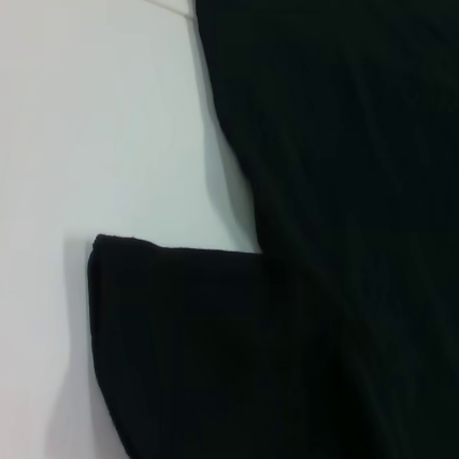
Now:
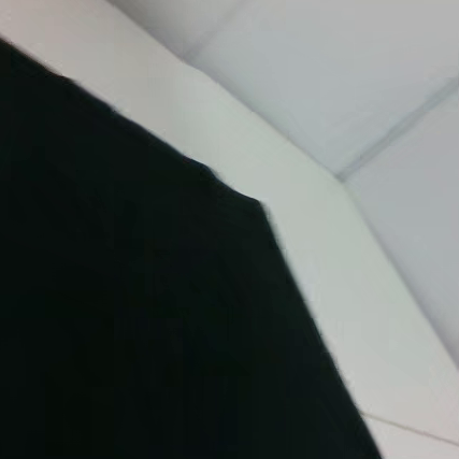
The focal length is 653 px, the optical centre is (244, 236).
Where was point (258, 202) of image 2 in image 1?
out of view
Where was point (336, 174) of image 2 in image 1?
out of view
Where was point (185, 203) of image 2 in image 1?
out of view
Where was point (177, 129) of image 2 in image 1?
out of view
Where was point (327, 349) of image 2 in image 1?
out of view
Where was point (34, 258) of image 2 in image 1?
[429, 83]
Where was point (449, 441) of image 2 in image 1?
out of view
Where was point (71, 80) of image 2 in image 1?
out of view
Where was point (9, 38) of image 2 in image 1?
out of view
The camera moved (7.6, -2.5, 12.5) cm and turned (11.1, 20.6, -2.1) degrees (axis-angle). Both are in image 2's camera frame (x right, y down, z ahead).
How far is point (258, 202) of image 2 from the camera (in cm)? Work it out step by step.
Match in image 1: out of view, so can't triangulate
Depth ≈ 75.9 cm
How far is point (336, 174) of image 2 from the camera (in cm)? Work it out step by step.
Match in image 1: out of view, so can't triangulate
Depth ≈ 120.9 cm
